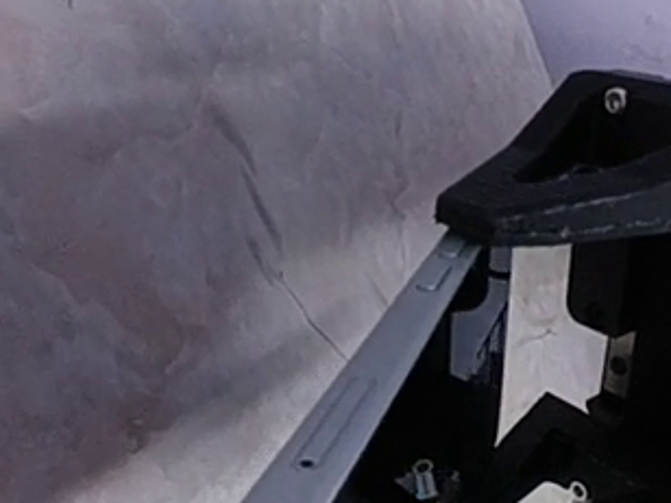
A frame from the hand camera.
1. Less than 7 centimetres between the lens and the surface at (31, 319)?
No
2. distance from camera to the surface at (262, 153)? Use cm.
I'd estimate 27.3 centimetres.
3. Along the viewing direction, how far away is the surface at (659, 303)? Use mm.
Looks like 191 millimetres.
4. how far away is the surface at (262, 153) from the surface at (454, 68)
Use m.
Just about 0.230 metres.
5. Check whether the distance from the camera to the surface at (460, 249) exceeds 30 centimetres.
No
